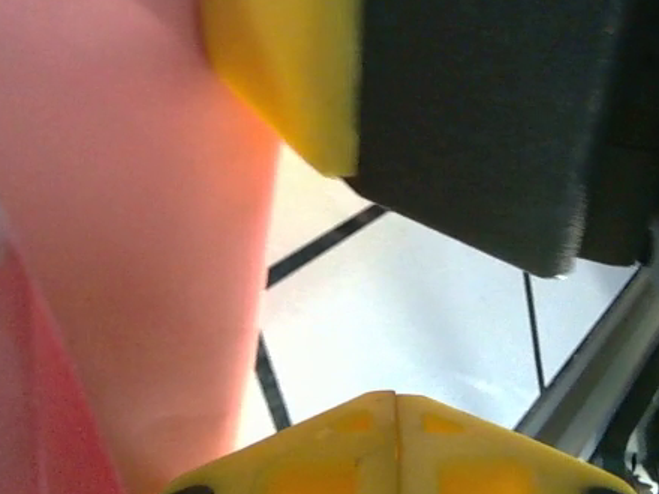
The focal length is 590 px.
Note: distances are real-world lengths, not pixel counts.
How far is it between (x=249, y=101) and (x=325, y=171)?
2.1 centimetres

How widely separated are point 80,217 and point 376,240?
0.068 m

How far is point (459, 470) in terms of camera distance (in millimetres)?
72

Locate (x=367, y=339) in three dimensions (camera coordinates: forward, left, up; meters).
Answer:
(0.143, -0.009, -0.022)

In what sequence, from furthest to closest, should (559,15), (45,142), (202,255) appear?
(202,255)
(45,142)
(559,15)

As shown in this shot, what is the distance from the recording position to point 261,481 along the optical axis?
0.230 feet

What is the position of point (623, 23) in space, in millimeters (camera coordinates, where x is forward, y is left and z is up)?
(66, -35, 27)

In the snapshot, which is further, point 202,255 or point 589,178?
point 202,255

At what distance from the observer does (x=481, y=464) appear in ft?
0.236

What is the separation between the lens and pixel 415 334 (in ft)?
0.511

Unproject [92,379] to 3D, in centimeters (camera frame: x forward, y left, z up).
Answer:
(9.9, 3.7, -2.1)

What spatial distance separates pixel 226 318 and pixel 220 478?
4.8cm

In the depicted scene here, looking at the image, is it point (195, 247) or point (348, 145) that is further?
point (195, 247)

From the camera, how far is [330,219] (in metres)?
0.129

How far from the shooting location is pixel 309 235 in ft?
0.413

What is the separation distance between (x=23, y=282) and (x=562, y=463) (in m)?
0.077

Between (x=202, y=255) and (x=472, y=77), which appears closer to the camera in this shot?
(x=472, y=77)

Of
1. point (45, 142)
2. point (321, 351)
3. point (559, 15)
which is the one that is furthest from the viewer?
point (321, 351)

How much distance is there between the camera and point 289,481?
7.5cm

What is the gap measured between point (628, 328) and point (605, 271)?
4.5cm

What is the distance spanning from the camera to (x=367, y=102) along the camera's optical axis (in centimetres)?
7.9

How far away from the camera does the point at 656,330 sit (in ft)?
0.965
